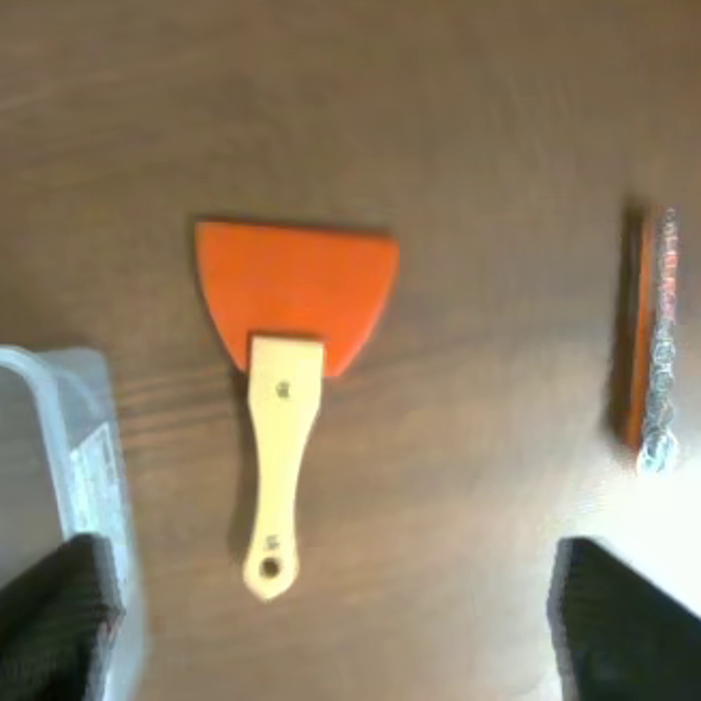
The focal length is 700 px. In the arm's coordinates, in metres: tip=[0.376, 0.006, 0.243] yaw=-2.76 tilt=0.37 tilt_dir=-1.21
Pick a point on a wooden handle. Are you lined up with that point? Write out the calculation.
Wooden handle: at (285, 360)
Going straight down, the gripper lands at: (324, 358)
Gap right in the picture ≈ -0.020 m
Gap up in the picture ≈ -0.001 m
Picture right, in the arm's axes = (cos(yaw), sin(yaw)) = (cos(-2.76), sin(-2.76)) = (-0.928, -0.372)
Picture up, in the arm's axes = (-sin(yaw), cos(yaw)) = (0.372, -0.928)
Move = gap right × picture right + gap up × picture up = -0.020 × (-0.928, -0.372) + (-0.001) × (0.372, -0.928) = (0.018, 0.008) m
Goal = tip + move = (0.376, 0.006) + (0.018, 0.008) = (0.394, 0.014) m
Length of the move = √(0.018² + 0.008²) = 0.01970 m
Lined up (within 0.02 m)? 0.01970 < 0.02, so yes
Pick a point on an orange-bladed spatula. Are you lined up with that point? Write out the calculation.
Orange-bladed spatula: at (296, 281)
Going straight down, the gripper lands at: (324, 358)
Gap right in the picture ≈ -0.014 m
Gap up in the picture ≈ 0.038 m
Picture right, in the arm's axes = (cos(yaw), sin(yaw)) = (cos(-2.76), sin(-2.76)) = (-0.928, -0.372)
Picture up, in the arm's axes = (-sin(yaw), cos(yaw)) = (0.372, -0.928)
Move = gap right × picture right + gap up × picture up = -0.014 × (-0.928, -0.372) + 0.038 × (0.372, -0.928) = (0.027, -0.030) m
Goal = tip + move = (0.376, 0.006) + (0.027, -0.030) = (0.403, -0.024) m
Length of the move = √(0.027² + (-0.030)²) = 0.040 m
Lined up (within 0.02 m)? 0.040 ≥ 0.02, so no
